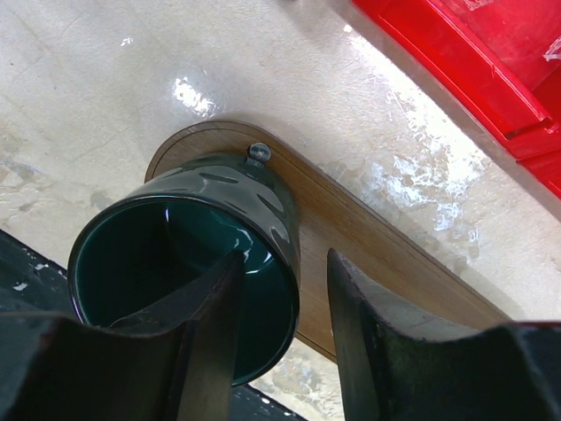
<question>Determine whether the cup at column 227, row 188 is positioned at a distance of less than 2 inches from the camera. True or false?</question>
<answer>False</answer>
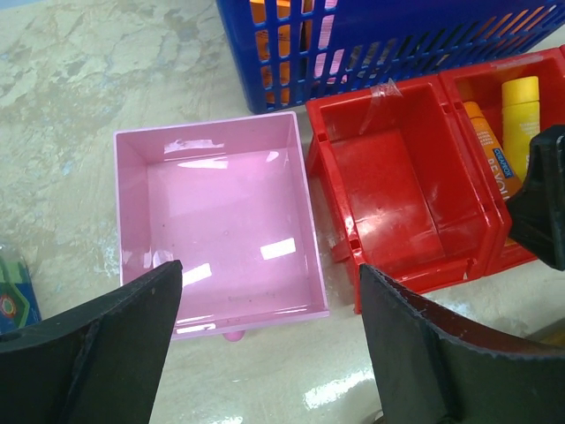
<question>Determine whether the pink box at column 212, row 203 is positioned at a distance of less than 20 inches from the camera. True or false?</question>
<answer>True</answer>
